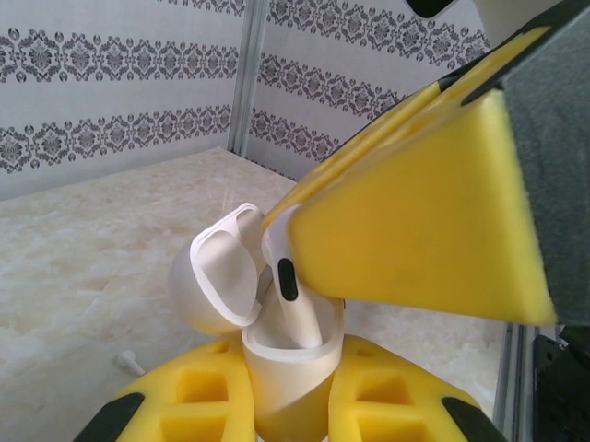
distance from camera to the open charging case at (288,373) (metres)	0.074
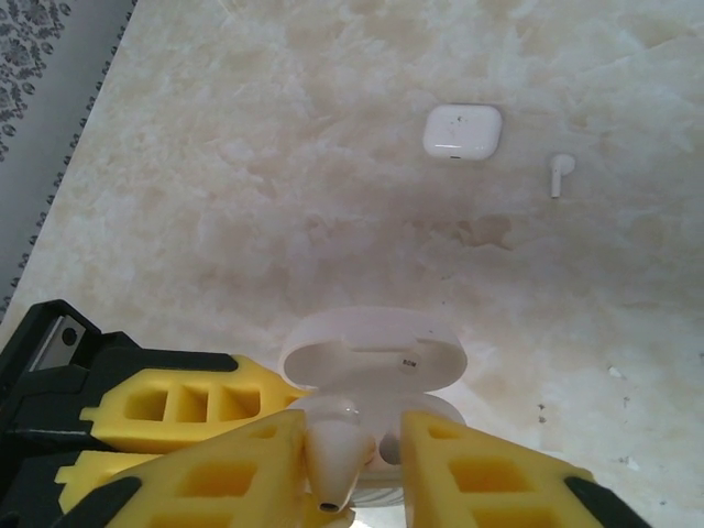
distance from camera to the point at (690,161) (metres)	0.293
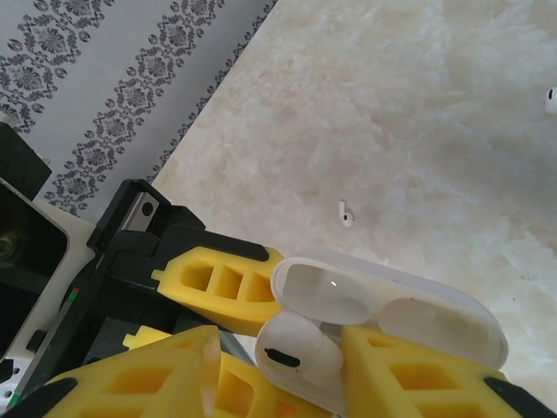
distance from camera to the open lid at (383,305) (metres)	0.087
